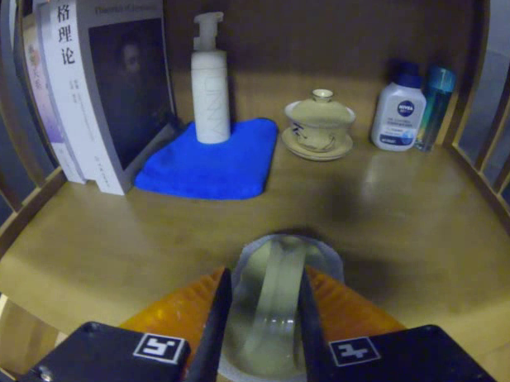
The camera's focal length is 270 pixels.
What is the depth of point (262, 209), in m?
0.245
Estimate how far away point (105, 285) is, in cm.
15.6
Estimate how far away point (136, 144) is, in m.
0.276
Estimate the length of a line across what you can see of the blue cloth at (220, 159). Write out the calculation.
Physical size ≈ 13.4 cm
Endpoints: (149, 159), (271, 159)
Size in the image = 271 - 149 = 122 px
